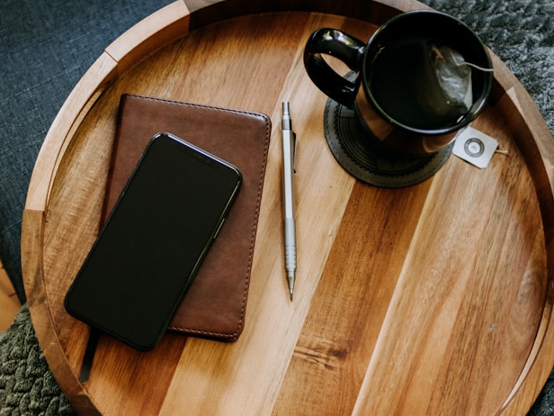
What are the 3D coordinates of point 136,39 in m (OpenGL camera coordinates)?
(-0.15, 0.18, -0.68)

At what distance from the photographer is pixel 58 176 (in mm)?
669

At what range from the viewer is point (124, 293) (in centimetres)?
63

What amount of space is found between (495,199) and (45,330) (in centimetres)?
50

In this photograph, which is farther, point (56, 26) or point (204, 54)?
point (56, 26)

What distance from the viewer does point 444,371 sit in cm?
69

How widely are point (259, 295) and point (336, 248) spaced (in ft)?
0.32

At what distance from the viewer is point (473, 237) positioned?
0.72 m

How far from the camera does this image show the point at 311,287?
0.69 m

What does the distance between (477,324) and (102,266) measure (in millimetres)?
395

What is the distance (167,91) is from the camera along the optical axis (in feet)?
2.34

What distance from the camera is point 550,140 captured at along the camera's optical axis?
28.3 inches

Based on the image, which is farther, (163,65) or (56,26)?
(56,26)

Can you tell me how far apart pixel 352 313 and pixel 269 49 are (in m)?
0.31

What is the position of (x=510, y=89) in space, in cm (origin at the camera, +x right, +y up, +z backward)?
(25, 13, -72)

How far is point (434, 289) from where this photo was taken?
27.7 inches

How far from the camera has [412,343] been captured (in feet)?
2.27

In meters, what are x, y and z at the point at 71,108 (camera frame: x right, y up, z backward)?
(-0.22, 0.10, -0.66)

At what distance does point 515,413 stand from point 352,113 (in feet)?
1.12

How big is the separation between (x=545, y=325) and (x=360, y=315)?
19 cm
